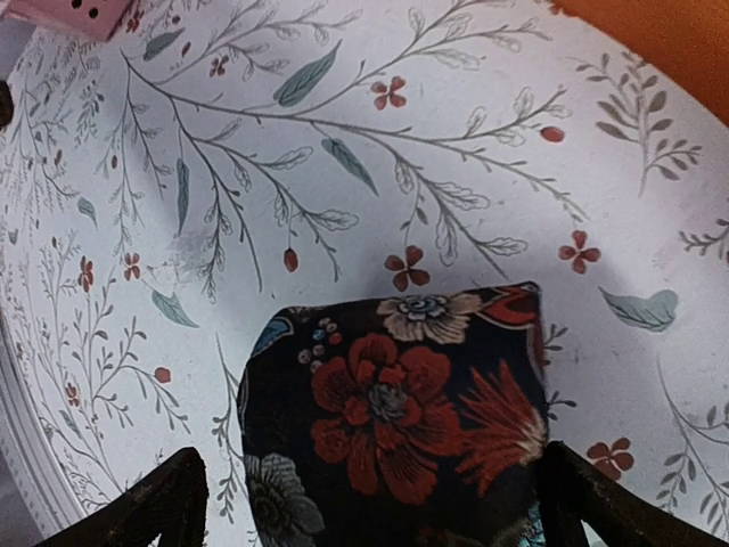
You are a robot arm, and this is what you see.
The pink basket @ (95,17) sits 0.293 m from the gripper's fingertips.
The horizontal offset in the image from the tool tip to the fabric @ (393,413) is 0.003 m right.
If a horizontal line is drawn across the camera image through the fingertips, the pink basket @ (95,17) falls above it.
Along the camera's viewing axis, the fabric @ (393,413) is 0.066 m out.
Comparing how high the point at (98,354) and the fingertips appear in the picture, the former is higher.
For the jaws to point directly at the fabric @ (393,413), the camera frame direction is up.
